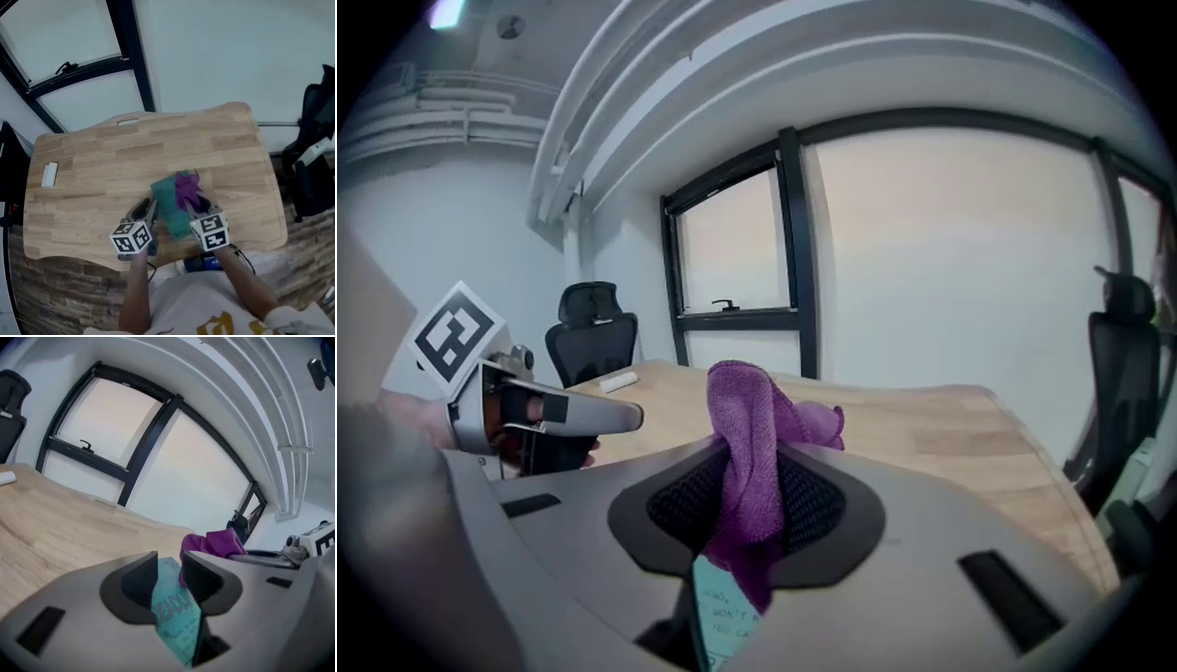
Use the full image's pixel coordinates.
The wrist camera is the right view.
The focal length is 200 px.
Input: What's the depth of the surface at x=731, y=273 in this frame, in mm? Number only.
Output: 1079
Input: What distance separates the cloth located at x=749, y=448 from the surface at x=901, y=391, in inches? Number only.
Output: 19.9
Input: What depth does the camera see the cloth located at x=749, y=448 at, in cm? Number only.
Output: 9.4
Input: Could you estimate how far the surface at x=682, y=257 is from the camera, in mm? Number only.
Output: 1217
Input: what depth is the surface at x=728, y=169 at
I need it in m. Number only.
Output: 0.892
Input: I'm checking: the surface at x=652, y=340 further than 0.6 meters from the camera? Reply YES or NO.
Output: YES
